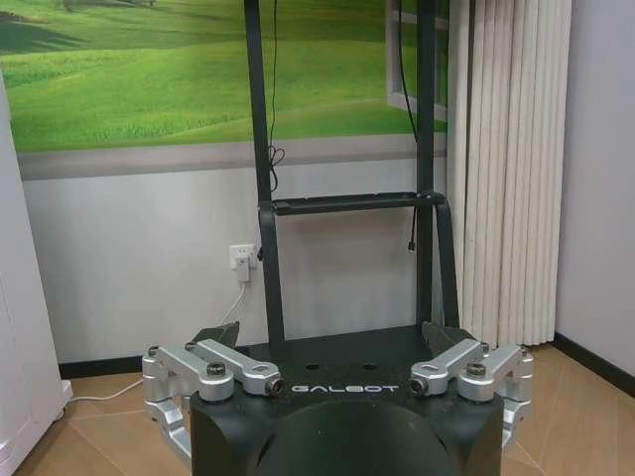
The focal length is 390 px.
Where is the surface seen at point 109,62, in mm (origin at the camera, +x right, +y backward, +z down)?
(-609, -1159, -538)

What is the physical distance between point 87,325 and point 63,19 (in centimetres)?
96.0

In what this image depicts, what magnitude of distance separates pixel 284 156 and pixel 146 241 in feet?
1.77

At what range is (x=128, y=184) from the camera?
1240 millimetres

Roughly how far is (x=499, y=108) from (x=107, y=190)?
1263mm

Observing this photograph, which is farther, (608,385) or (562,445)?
(608,385)

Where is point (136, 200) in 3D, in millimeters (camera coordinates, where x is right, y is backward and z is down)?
(-569, -1253, -131)

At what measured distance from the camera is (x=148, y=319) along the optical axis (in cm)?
134.5

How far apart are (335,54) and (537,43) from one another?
61.2 centimetres

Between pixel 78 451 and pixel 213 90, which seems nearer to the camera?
pixel 78 451

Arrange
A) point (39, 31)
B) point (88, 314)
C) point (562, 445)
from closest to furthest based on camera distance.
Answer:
point (562, 445)
point (39, 31)
point (88, 314)

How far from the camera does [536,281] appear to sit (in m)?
1.33

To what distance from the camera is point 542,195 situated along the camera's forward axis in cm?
126.7

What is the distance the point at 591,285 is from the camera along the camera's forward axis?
1.23 metres

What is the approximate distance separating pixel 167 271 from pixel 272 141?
56.4cm

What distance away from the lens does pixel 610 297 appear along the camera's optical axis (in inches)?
45.93

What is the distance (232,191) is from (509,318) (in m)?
1.05

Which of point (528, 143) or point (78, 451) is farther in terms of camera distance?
point (528, 143)

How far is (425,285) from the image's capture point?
4.324ft

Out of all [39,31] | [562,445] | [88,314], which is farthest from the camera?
[88,314]

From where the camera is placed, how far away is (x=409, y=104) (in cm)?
130.0

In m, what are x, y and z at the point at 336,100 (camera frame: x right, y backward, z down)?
(0.082, -1.269, -0.462)

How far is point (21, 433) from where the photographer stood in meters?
0.90
